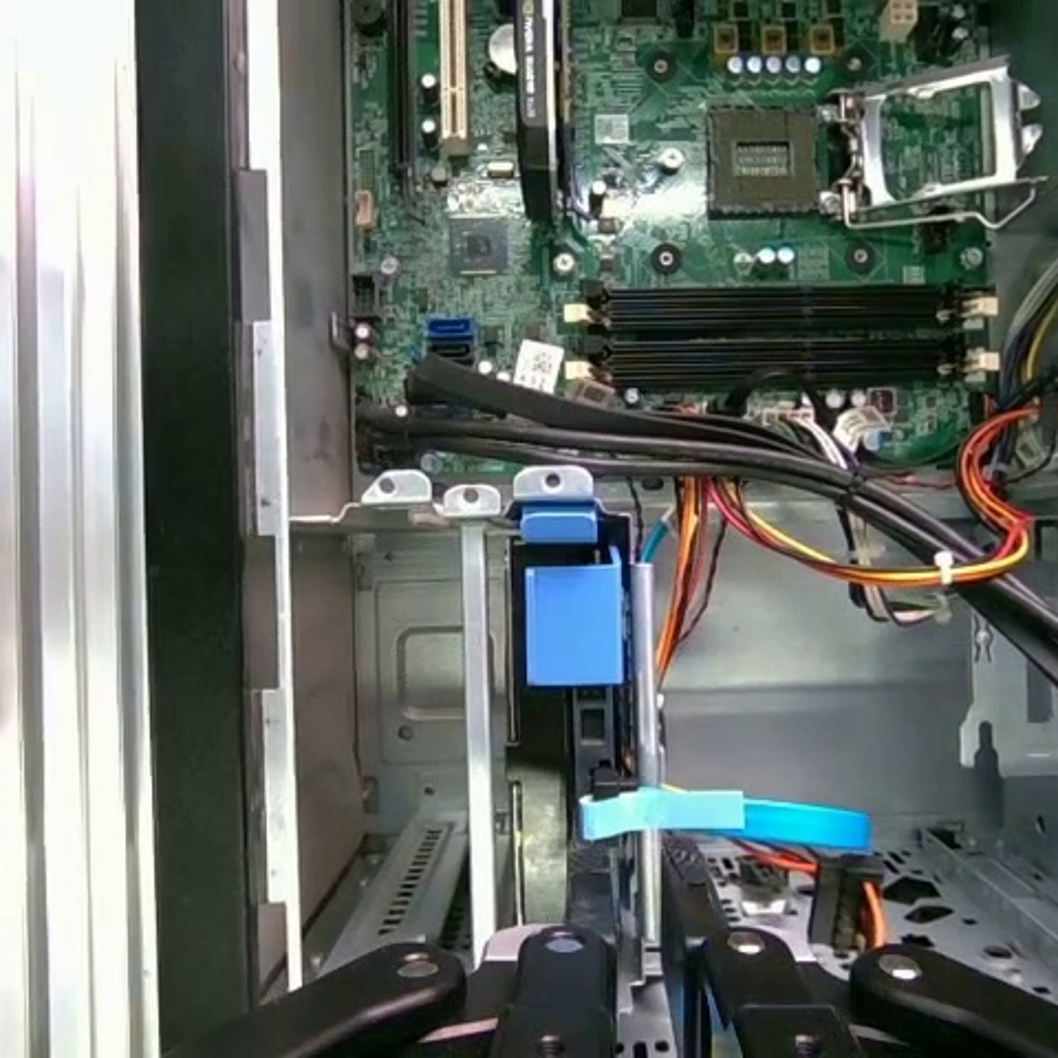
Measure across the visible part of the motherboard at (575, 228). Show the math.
True size ≈ 24.4 cm
Opposite edges: (352, 227), (987, 231)
Apparent size = √((987 - 352)² + (231 - 227)²) = 635 px
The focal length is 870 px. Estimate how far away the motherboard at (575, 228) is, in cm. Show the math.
Distance from the camera = focal length × true size / apparent size = 870 × 24.4 / 635 = 33.4 cm
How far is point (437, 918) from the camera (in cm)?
24.5
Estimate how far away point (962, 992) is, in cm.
10.1
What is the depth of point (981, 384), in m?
0.34
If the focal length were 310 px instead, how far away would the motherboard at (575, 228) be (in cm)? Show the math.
Distance from the camera = focal length × true size / apparent size = 310 × 24.4 / 635 = 11.9 cm
